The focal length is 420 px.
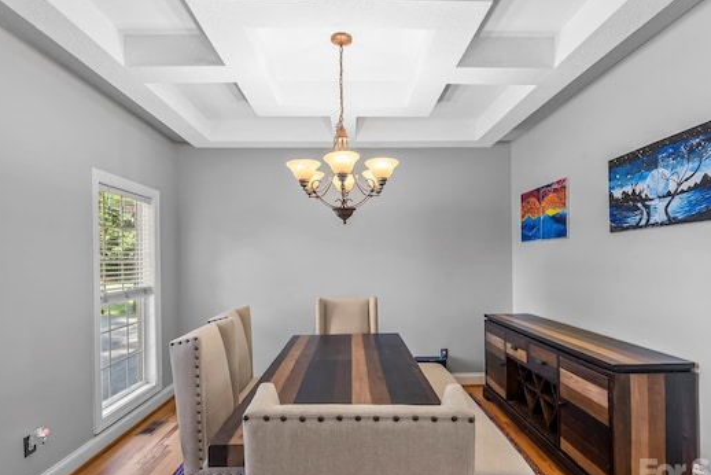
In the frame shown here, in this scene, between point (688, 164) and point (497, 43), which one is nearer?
point (688, 164)

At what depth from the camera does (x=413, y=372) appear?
2.13 metres

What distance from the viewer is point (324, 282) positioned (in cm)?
451

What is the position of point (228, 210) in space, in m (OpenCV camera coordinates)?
(-1.35, -0.28, 4.47)

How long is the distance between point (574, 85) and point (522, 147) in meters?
1.23

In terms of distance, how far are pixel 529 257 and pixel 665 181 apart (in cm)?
191

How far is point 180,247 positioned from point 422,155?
2.76m

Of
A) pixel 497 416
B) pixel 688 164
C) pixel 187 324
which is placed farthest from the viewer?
pixel 187 324

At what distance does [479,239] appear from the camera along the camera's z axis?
181 inches

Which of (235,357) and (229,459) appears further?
(235,357)

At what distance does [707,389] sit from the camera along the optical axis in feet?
6.89

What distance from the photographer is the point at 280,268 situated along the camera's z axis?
14.7ft

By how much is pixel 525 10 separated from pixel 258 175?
293 centimetres

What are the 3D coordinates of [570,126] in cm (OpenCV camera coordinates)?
(168, -87, 342)

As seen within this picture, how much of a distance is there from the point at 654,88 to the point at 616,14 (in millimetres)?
618

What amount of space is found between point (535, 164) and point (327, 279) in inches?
92.1

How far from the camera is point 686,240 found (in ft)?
7.35

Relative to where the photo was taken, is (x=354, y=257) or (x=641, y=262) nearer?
(x=641, y=262)

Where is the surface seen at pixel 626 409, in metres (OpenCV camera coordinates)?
(1.33, 0.85, 2.11)

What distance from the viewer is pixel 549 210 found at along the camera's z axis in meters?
3.73

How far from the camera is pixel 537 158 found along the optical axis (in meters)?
4.04

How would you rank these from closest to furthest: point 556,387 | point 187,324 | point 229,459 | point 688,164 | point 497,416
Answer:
point 229,459 → point 688,164 → point 556,387 → point 497,416 → point 187,324

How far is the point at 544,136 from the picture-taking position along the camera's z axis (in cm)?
388
